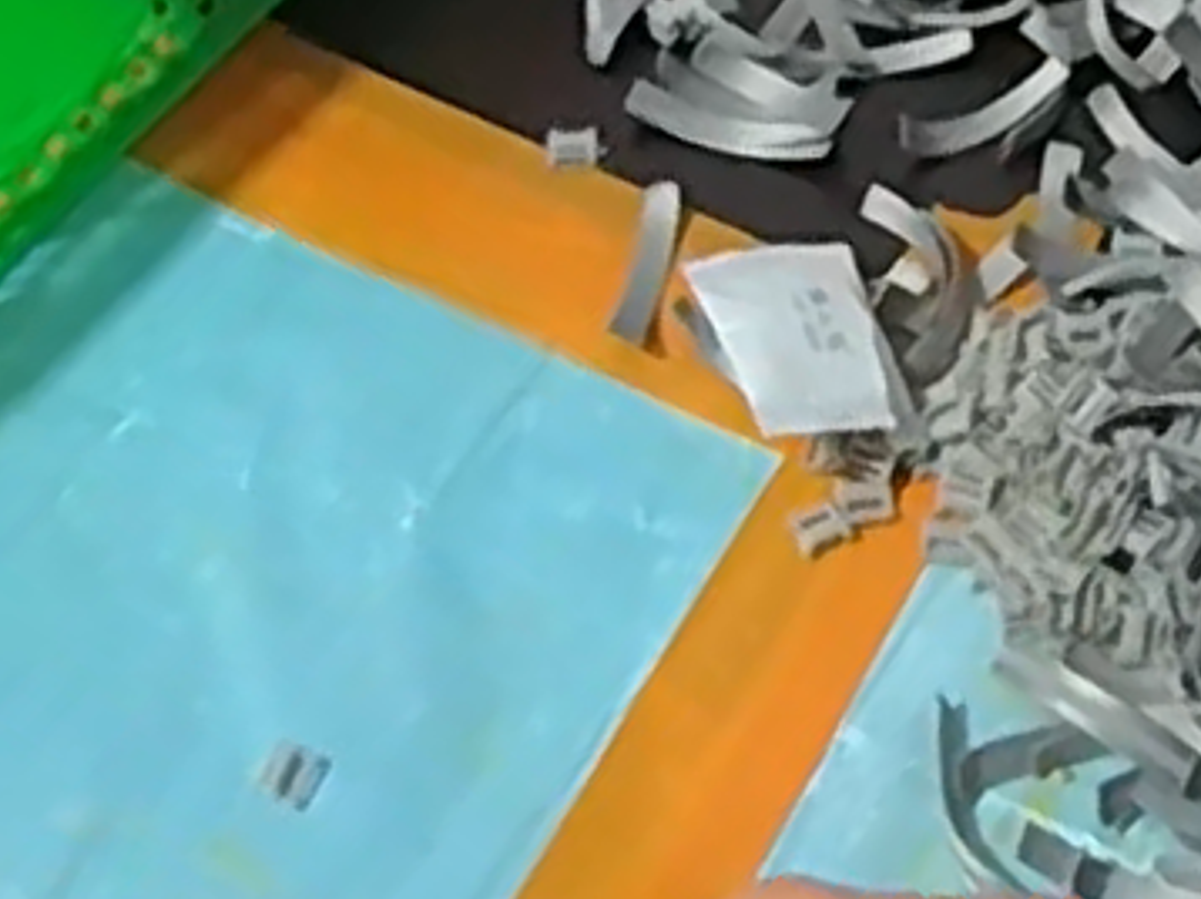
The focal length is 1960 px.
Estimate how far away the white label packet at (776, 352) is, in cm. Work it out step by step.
Edges: (761, 244), (823, 435)
True size ≈ 4.7 cm
Size in pixels = √((823 − 761)² + (435 − 244)²) = 201 px
Depth = focal length × true size ÷ size in pixels = 1960 × 4.7 ÷ 201 = 45.8 cm
